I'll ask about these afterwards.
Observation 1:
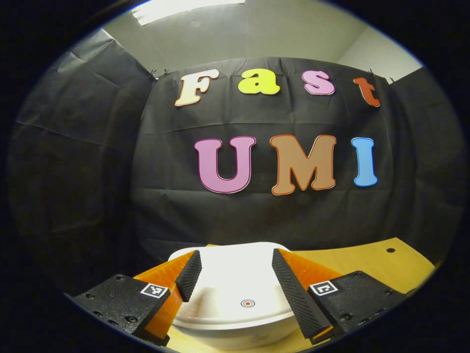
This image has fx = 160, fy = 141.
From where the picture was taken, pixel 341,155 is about 60 cm away.
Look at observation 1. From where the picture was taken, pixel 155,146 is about 79 cm away.
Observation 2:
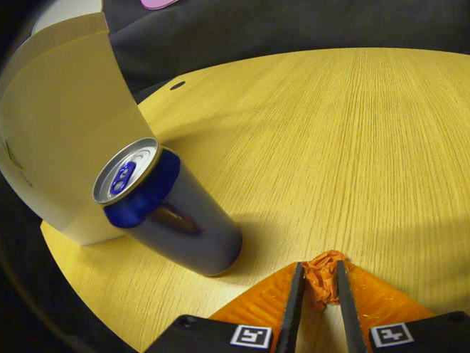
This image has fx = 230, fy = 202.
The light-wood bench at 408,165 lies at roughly 18 cm from the camera.
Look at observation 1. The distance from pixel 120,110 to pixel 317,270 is 96 cm.
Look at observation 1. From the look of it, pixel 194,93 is 75 cm from the camera.
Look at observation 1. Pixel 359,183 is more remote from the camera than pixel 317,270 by 49 cm.
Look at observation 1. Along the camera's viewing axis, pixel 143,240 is 75 cm out.
